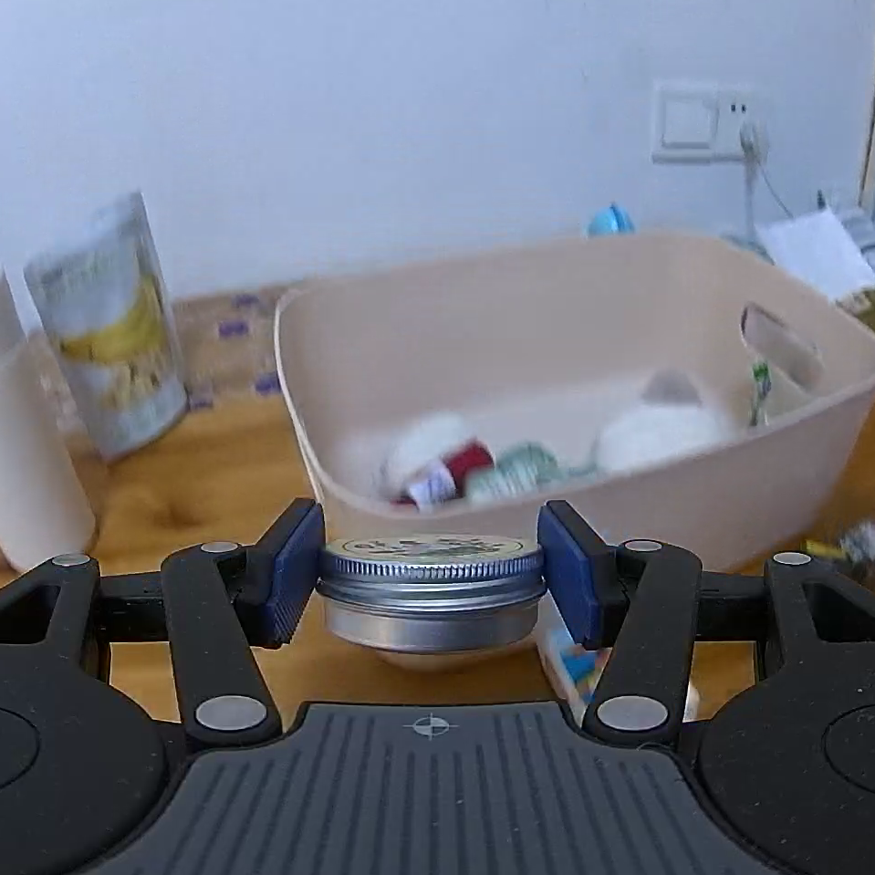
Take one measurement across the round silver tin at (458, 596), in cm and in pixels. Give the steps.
True size ≈ 4.1 cm
Edges: (325, 602), (541, 593)
Size in pixels = √((541 − 325)² + (602 − 593)²) = 216 px
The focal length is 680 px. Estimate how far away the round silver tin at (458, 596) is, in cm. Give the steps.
Distance from the camera = focal length × true size / size in pixels = 680 × 4.1 / 216 = 12.9 cm
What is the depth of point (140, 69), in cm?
52.4
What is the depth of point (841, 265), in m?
0.478
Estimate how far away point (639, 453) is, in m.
0.347
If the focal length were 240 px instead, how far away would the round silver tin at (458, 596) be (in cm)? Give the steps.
Distance from the camera = focal length × true size / size in pixels = 240 × 4.1 / 216 = 4.6 cm
